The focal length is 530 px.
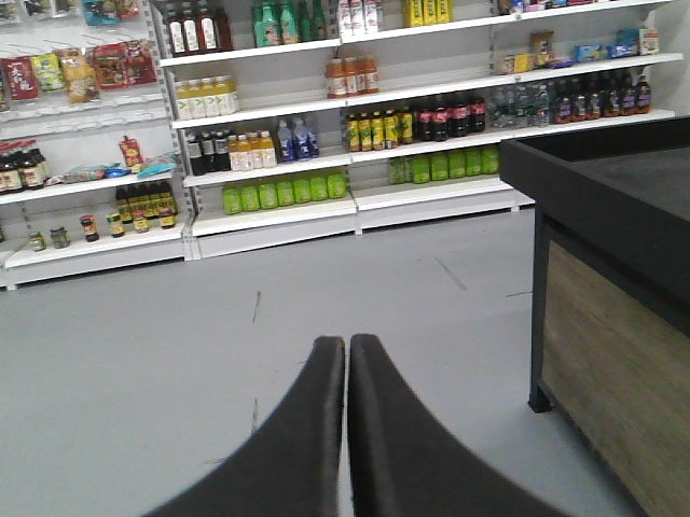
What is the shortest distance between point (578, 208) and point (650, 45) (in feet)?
8.386

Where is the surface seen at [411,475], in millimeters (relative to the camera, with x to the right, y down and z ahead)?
(9, 29, 67)

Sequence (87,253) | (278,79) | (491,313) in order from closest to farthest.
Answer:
(491,313) < (87,253) < (278,79)

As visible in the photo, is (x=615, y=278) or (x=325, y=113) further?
(x=325, y=113)

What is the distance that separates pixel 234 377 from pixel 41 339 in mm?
978

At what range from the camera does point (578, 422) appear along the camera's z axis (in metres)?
1.236

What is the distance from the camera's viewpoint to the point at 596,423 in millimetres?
1155

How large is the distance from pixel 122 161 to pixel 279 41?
45.10 inches

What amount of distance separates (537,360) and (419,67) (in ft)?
6.966

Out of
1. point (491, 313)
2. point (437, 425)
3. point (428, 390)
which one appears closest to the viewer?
point (437, 425)

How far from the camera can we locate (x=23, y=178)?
2.760 metres

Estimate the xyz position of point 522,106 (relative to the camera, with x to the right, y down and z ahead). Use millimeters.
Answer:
(1017, -771, 3047)

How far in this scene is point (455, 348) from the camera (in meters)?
1.805

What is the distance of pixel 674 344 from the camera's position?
2.872 ft

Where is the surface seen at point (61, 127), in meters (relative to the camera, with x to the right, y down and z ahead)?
(-1.535, -0.625, 2.947)

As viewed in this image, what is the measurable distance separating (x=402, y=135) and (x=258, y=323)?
1442 millimetres

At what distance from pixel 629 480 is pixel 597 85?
2.538 metres

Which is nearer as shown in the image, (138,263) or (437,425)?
(437,425)

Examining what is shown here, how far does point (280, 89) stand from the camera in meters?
3.036

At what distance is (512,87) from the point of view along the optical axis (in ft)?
10.018

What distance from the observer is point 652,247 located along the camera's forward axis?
79.2 centimetres

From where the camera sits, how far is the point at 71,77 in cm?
283.0
